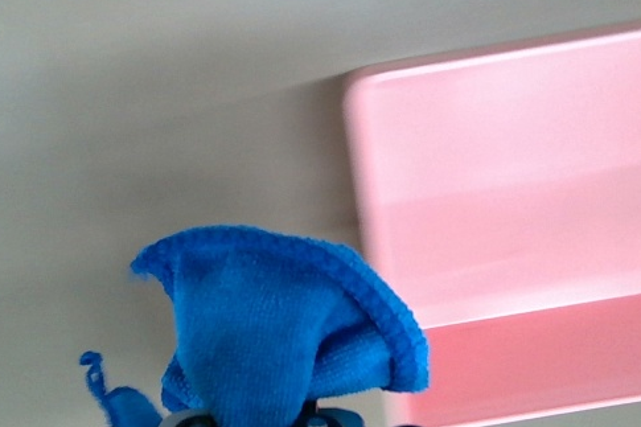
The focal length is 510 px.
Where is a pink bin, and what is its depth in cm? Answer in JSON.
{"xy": [537, 210], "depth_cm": 38.6}
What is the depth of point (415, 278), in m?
0.403
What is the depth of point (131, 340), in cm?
41.3
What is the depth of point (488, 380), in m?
0.371
